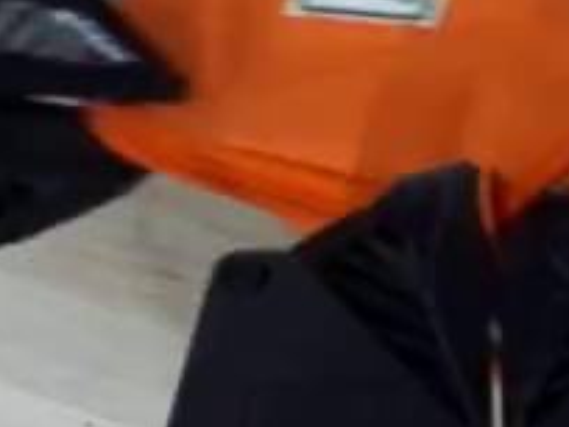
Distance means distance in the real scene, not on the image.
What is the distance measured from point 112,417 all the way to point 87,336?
34 mm

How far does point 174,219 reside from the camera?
13.58 inches

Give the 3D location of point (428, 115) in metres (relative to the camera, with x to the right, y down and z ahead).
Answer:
(0.031, -0.021, 0.218)

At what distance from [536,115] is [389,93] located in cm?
3.3

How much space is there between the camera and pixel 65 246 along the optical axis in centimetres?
36.1

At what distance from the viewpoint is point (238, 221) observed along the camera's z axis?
1.112 feet

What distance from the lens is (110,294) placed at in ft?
1.199

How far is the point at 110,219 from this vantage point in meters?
0.352

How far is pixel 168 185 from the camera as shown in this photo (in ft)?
1.114

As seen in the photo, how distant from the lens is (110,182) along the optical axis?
24.4 centimetres

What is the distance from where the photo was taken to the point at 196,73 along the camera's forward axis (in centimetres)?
24.5

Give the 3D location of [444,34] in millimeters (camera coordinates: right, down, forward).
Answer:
(36, -40, 226)

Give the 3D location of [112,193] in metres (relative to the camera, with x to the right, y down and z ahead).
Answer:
(-0.038, -0.005, 0.246)

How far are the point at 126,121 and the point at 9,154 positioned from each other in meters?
0.025

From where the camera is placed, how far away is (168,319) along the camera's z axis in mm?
364
